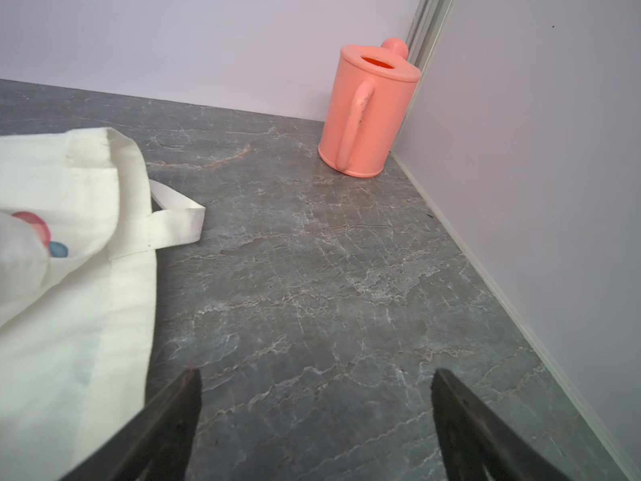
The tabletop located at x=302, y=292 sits 21.2 centimeters from the camera.
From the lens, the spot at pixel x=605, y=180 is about 24.1 centimeters away.
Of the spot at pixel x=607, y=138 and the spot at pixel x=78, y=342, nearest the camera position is the spot at pixel x=78, y=342.
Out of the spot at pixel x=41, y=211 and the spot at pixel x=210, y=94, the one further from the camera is the spot at pixel x=210, y=94.
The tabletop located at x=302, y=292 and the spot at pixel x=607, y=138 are 29.2 centimeters apart.
